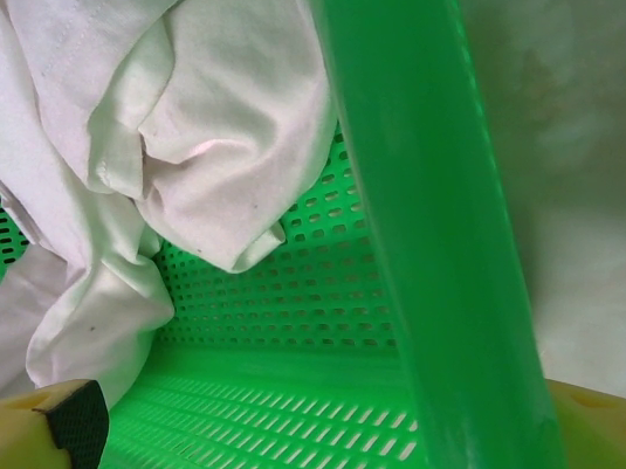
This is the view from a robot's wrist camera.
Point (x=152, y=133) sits 177 millimeters from the camera.
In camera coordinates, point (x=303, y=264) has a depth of 198 millimeters.
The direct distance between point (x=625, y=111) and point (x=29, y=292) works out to 300 millimeters.
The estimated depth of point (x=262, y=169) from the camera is 176 millimeters.
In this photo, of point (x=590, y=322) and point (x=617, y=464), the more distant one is point (x=590, y=322).
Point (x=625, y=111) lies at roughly 115 millimeters from the camera.
